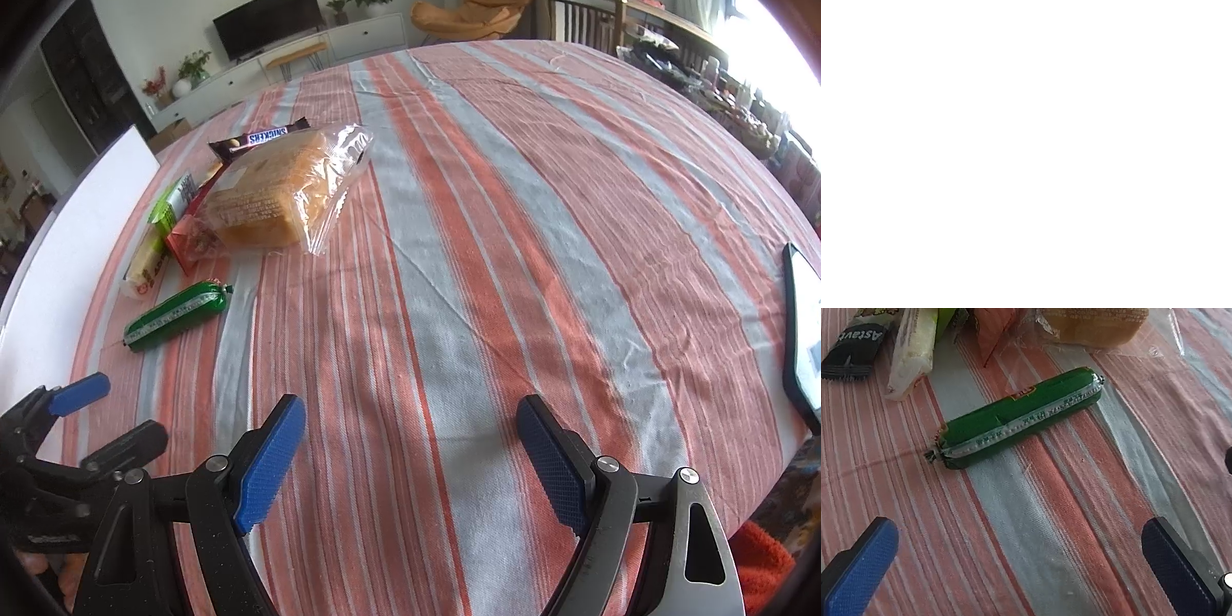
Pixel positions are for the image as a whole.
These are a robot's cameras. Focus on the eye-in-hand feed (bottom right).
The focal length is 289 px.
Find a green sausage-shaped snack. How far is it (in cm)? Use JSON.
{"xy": [1019, 416], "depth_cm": 13.3}
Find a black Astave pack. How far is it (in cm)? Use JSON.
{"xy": [856, 340], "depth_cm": 16.2}
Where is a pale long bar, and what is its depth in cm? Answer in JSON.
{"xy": [916, 332], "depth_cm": 13.7}
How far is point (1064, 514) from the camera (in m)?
0.133
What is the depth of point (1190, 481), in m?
0.149
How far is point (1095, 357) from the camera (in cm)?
19.0
